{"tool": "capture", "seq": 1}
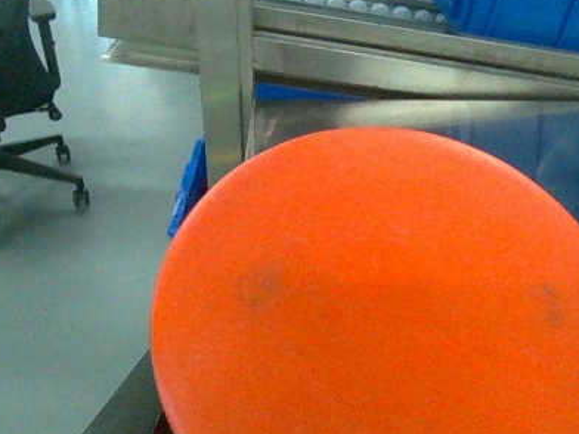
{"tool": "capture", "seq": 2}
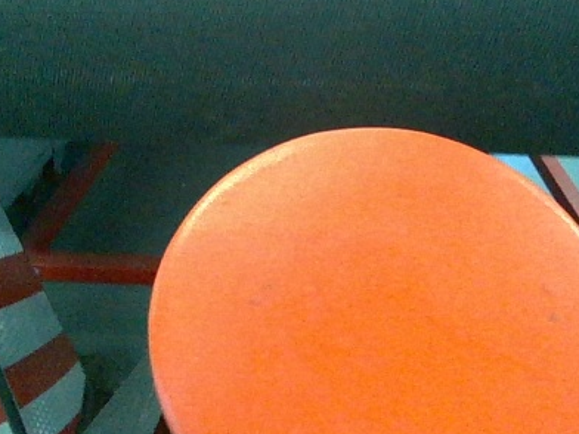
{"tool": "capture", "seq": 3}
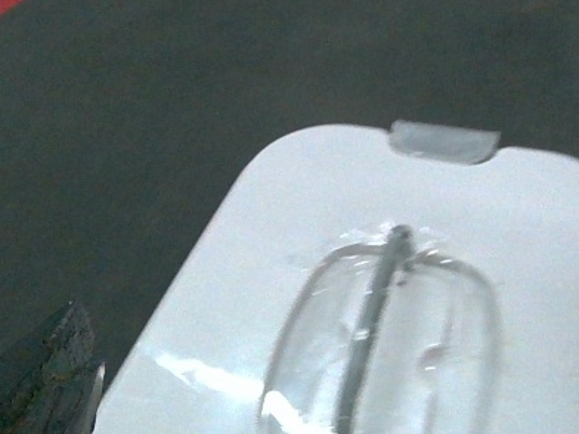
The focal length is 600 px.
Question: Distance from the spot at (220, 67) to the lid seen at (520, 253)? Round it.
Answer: Straight line: 35 cm.

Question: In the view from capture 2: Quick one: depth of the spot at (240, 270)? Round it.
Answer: 6 cm, roughly.

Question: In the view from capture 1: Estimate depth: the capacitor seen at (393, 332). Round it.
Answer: Approximately 6 cm.

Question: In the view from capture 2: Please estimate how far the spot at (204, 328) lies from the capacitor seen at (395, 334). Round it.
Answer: Best guess: 2 cm.

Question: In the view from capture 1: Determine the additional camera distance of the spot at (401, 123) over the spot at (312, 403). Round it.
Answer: Close to 61 cm.

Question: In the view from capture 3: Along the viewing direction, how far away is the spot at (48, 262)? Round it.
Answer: Around 38 cm.

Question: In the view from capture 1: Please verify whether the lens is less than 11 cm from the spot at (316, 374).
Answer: yep

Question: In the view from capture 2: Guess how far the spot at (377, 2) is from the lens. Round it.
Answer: Estimated at 20 cm.

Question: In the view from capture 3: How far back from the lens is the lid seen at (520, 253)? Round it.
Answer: Looks like 27 cm.

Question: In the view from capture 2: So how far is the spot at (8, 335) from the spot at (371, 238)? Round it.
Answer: My estimate is 70 cm.

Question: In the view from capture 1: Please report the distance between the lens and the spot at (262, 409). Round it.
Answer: It's roughly 6 cm from the lens.

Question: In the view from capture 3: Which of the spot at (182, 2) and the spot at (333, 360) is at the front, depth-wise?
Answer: It's the spot at (333, 360).

